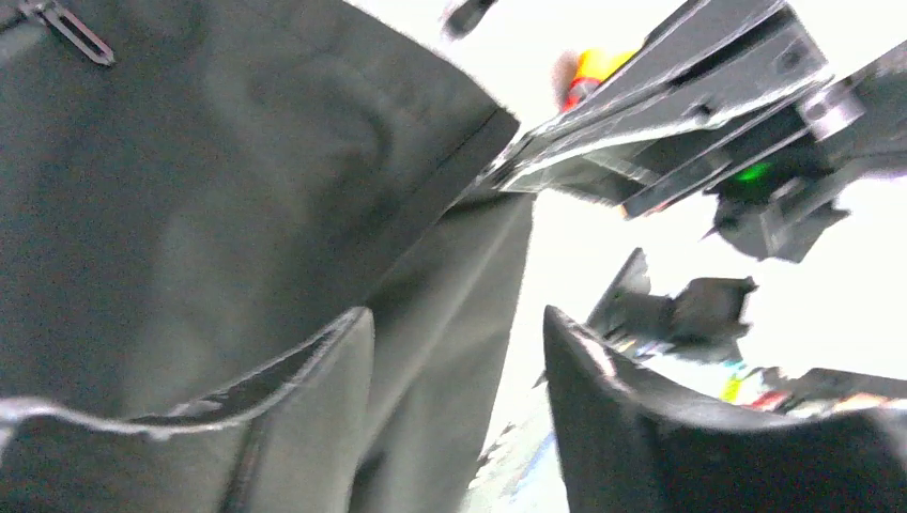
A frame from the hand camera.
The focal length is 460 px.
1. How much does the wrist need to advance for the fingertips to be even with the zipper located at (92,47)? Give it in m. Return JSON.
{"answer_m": 0.108}
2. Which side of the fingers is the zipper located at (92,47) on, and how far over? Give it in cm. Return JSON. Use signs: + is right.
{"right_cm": -15.0}
